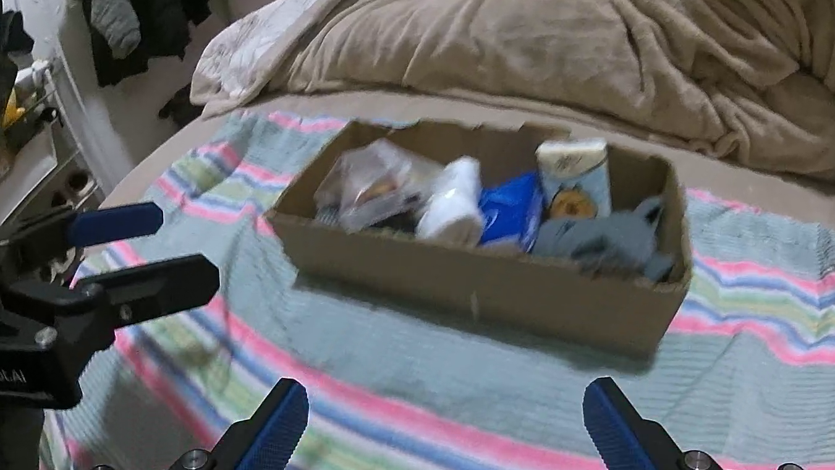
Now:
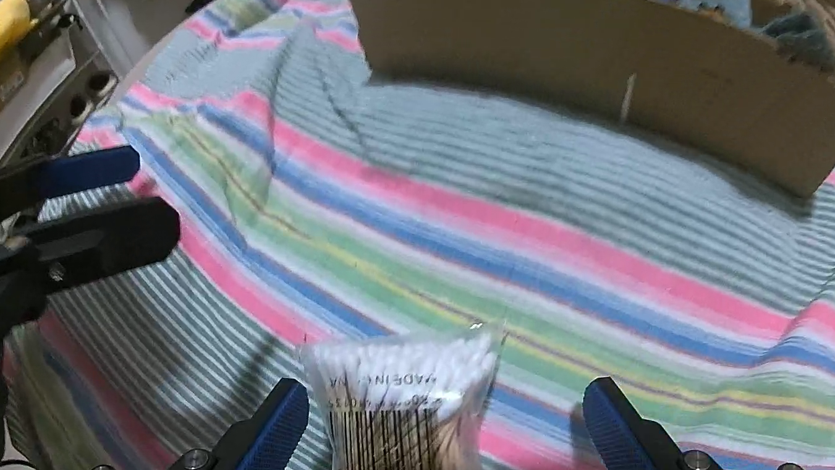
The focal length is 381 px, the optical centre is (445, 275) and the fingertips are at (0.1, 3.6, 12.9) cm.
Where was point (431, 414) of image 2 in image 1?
out of view
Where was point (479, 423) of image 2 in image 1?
out of view
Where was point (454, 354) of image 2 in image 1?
out of view
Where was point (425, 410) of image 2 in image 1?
out of view
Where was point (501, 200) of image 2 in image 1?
[381, 394]
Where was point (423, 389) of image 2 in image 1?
out of view
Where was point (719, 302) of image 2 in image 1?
[543, 456]
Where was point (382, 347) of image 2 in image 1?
out of view
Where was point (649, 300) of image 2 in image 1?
[488, 458]
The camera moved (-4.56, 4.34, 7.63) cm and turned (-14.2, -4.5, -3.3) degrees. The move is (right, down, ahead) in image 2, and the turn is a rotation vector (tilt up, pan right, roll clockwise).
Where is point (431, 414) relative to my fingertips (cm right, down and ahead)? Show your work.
Match in image 1: out of view, so can't triangulate
Estimated depth ~ 11.0 cm
Right of the camera ~ -0.4 cm
Down from the camera ~ 4.2 cm
From the fingertips = (right, down, depth) - fingertips = (-0.4, 4.2, 11.0) - (0.1, 3.6, 12.9) = (-0.5, 0.6, -1.9) cm
Would the fingertips close on that exact spot? yes
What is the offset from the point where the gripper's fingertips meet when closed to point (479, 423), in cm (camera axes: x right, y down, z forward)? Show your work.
Match in image 1: out of view, so can't triangulate
Estimated depth ~ 13.1 cm
Right of the camera ~ 1.3 cm
Down from the camera ~ 5.4 cm
From the fingertips = (right, down, depth) - fingertips = (1.3, 5.4, 13.1) - (0.1, 3.6, 12.9) = (1.2, 1.8, 0.2) cm
Would the fingertips close on that exact spot? maybe
